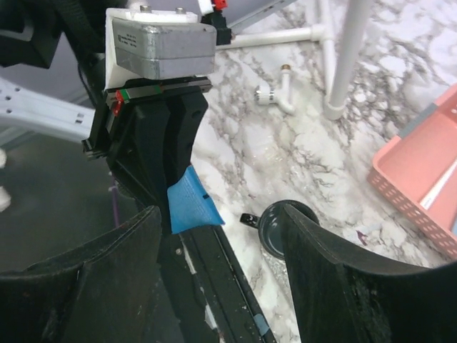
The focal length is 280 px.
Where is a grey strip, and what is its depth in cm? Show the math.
Position in the image: (425, 113)
Edge pixels: (399, 136), (436, 104)
Size in pixels = sqrt((436 - 399)**2 + (136 - 104)**2) = 49 px
Physical size ~ 8.0 cm
Distance from the camera = focal length * physical size / size in pixels = 280 * 8.0 / 49 = 45.7 cm
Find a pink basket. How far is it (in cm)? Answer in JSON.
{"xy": [413, 161], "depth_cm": 49.0}
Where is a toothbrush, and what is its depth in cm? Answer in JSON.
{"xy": [430, 196], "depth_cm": 46.1}
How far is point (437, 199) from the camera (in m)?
0.46
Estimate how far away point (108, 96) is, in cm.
17.3
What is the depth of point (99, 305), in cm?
7.9
